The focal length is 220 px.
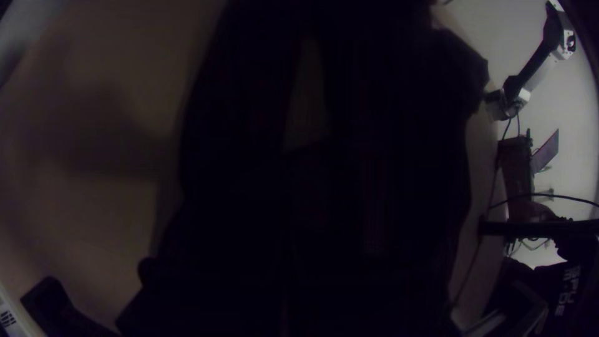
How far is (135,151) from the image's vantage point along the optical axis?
0.437 feet

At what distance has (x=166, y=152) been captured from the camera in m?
0.141

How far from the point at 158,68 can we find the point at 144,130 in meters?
0.056

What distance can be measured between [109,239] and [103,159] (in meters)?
0.063

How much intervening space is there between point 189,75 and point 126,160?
0.278ft

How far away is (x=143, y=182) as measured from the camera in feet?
0.440

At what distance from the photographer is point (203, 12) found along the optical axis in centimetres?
15.8

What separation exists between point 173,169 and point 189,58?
3.72 inches

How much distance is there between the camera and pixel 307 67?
161mm

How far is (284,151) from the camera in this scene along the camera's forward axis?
11.8 cm

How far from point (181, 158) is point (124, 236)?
0.252ft

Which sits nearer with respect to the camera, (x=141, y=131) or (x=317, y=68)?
(x=141, y=131)

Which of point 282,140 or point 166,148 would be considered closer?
point 282,140

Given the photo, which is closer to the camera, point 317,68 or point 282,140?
point 282,140

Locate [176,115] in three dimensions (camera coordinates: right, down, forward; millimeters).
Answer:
(-82, -44, 146)

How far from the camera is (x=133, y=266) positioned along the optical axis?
12.3 cm

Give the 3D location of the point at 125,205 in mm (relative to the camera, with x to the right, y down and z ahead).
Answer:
(-119, 25, 127)

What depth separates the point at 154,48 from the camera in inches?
5.57

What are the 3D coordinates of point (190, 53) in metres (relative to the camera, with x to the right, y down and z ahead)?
(-0.080, -0.102, 0.152)

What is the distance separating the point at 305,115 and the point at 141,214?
143mm

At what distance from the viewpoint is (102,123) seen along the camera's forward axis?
0.124 meters
